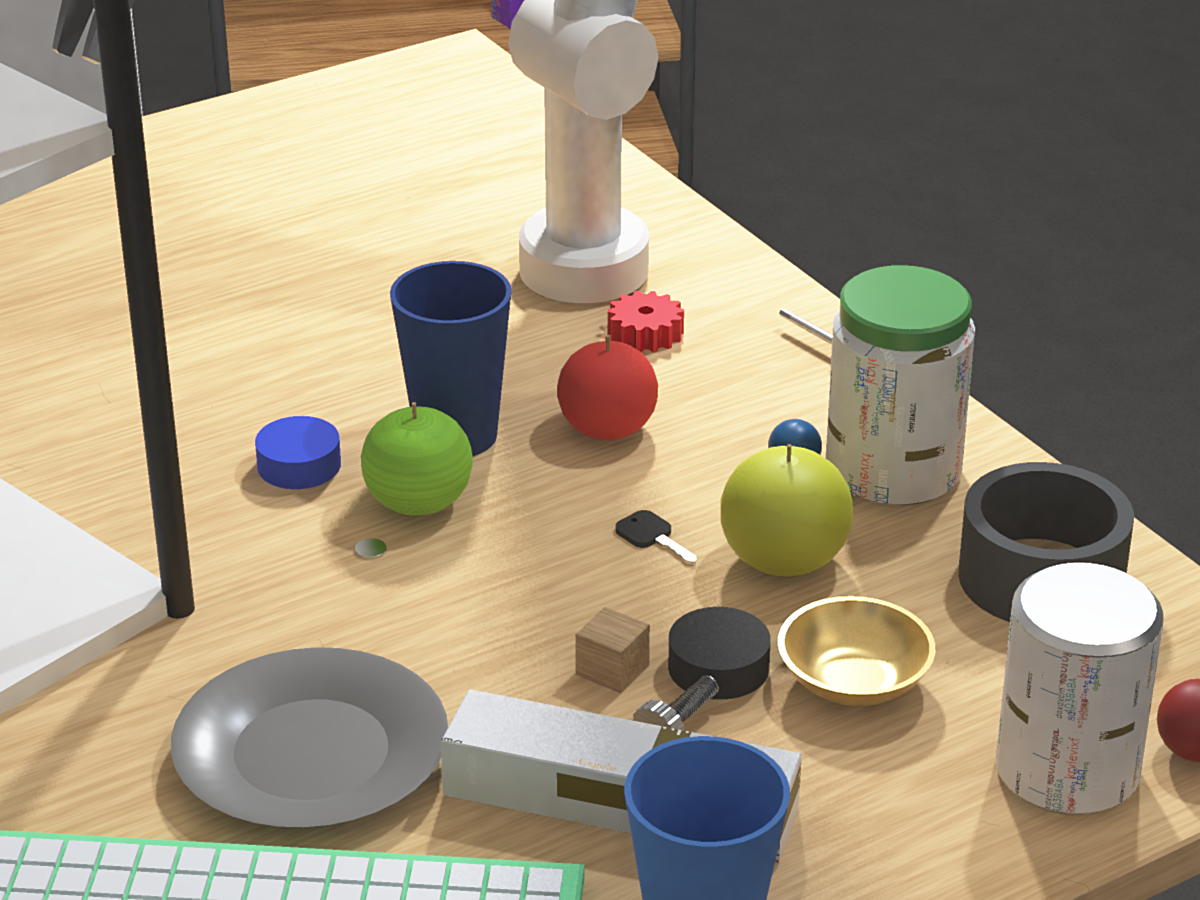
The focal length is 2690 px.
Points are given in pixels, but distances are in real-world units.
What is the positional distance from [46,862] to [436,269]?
0.47 metres

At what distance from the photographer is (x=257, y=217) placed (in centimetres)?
187.3

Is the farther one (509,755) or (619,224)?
(619,224)

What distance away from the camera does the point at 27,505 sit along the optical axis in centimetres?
156.2

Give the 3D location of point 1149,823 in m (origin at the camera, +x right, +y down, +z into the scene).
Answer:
(0.277, 0.189, 1.356)

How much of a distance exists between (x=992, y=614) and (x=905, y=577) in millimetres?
57

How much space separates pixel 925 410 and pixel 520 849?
0.38 metres

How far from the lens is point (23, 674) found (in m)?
1.43

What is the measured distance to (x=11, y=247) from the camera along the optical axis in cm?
183.9

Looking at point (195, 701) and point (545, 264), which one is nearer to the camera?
point (195, 701)

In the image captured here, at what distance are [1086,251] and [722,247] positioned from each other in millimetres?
1552

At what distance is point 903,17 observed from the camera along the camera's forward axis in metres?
3.85

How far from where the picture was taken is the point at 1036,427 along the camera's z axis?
2.98 m

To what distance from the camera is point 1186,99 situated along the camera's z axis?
3639mm

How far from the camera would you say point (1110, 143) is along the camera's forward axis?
3.53 metres

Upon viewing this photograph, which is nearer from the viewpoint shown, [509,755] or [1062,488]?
[509,755]

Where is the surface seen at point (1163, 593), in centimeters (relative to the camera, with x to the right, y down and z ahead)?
(31.8, 8.1, 151.5)
